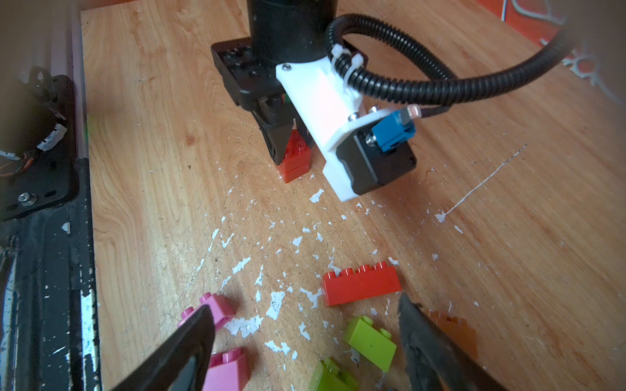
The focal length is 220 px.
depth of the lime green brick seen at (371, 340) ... 6.6 inches
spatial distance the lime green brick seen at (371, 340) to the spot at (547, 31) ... 22.8 inches
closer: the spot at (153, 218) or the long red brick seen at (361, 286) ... the long red brick seen at (361, 286)
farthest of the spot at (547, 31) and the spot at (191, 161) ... the spot at (547, 31)
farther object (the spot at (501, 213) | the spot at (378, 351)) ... the spot at (501, 213)
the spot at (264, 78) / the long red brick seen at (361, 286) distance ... 6.7 inches
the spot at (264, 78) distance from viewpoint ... 6.1 inches
